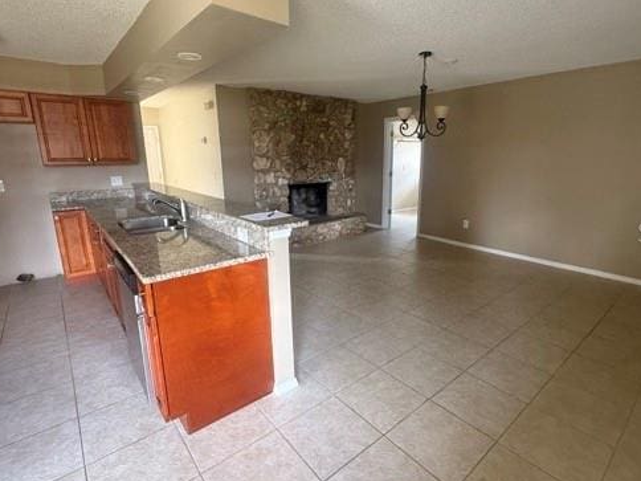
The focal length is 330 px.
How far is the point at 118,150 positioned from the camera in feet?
13.1

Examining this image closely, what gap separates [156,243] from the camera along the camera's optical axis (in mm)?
2110

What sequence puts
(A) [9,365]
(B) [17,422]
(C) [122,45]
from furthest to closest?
(C) [122,45], (A) [9,365], (B) [17,422]

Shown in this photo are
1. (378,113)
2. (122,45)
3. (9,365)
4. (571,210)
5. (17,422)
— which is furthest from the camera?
(378,113)

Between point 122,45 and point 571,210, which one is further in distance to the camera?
point 571,210

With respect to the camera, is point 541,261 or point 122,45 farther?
point 541,261

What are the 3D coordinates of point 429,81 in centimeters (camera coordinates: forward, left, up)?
(418, -142, 205)

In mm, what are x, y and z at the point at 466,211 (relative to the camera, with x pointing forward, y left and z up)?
(4774, -2166, 433)

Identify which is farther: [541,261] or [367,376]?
[541,261]

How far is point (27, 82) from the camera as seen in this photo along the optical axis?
11.3 ft

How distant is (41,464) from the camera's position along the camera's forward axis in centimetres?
165

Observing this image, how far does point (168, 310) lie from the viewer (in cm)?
160

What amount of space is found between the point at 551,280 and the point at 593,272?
0.58 meters

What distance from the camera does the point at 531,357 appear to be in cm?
226

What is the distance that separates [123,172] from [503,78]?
4.79m

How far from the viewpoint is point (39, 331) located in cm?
281

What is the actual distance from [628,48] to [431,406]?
3453mm

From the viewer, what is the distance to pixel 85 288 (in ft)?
12.0

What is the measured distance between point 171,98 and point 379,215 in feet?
13.3

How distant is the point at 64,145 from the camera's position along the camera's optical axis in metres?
3.71

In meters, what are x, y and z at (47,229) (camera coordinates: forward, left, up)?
(3.88, 2.99, 0.13)

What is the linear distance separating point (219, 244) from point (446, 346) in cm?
176

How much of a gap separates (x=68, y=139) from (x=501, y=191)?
5172 millimetres
